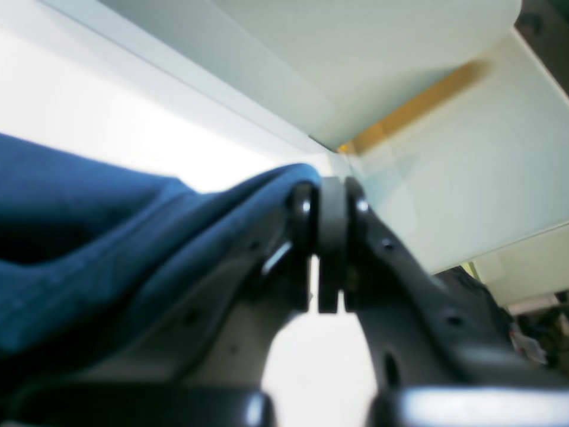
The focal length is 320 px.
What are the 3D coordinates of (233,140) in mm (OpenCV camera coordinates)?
(-81, -119, 546)

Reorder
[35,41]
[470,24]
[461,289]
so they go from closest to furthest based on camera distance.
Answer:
[35,41] < [470,24] < [461,289]

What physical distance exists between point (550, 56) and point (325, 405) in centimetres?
454.5

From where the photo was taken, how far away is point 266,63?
0.574 m

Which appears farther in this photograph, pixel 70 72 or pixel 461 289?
pixel 461 289

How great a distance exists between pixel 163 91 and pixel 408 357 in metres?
0.502

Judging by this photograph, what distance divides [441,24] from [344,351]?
1.855ft

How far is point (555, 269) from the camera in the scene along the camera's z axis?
3.949 ft

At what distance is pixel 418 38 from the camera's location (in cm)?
54.6

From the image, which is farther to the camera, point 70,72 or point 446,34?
point 446,34

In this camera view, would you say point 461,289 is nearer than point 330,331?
No

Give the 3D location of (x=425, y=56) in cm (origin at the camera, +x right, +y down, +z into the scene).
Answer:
(26.5, -29.5, 57.9)

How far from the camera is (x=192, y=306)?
0.067m

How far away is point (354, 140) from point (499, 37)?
0.438 m

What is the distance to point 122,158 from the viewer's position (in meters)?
0.385

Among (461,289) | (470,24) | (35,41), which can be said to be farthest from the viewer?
(461,289)

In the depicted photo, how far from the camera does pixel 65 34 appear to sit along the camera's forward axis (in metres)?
0.408

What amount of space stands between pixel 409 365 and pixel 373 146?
0.874 metres

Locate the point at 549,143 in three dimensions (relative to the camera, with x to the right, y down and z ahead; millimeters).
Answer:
(512, -135, 566)

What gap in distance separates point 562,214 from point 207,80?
67.5 cm

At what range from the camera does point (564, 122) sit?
553mm

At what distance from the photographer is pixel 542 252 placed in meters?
1.237

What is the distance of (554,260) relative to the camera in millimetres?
1207
